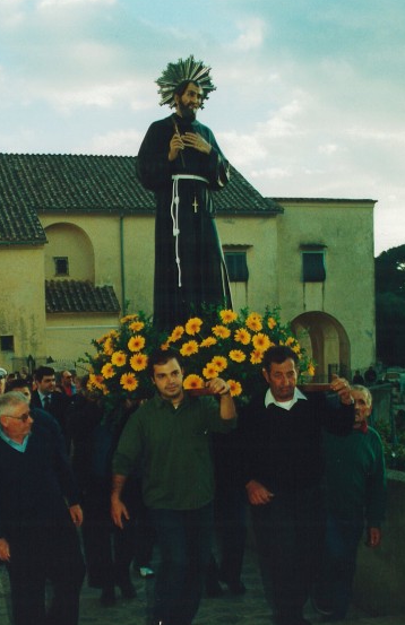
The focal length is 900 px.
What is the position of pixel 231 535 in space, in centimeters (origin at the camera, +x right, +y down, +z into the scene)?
(23, 180, 722)

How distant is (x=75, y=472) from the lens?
292 inches

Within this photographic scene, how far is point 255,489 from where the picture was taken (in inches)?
214

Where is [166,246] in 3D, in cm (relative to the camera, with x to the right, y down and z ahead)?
(-32, -59, 809)

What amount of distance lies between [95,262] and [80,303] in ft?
8.04

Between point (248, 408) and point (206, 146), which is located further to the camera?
point (206, 146)

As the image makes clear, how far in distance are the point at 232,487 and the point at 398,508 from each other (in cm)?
144

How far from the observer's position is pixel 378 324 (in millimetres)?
63230

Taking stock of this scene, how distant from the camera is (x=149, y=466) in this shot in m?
5.37

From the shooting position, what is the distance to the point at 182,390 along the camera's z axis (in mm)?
5474

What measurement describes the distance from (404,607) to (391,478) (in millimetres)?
899

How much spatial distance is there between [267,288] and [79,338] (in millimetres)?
8997

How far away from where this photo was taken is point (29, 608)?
17.6 ft

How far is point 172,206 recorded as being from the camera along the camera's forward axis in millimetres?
8105

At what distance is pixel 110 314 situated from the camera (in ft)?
117

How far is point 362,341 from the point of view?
40876 millimetres

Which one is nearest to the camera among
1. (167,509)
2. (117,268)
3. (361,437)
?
(167,509)

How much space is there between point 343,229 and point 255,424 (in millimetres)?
36488

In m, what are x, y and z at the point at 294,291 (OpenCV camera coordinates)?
(4.13, -0.96, 40.28)

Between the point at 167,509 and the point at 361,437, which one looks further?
the point at 361,437

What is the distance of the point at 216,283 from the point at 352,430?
2.65 metres

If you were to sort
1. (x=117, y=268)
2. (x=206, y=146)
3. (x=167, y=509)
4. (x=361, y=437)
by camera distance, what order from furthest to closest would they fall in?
(x=117, y=268) → (x=206, y=146) → (x=361, y=437) → (x=167, y=509)
